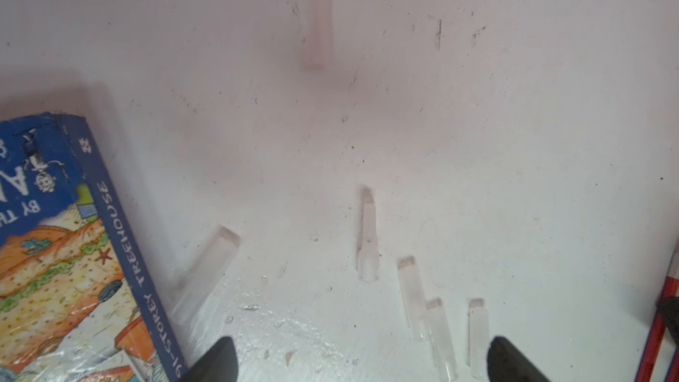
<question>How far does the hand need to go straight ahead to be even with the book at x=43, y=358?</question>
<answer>0.018 m from the fingertips.</answer>
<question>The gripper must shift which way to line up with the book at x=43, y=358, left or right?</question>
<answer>From what I can see, left.</answer>
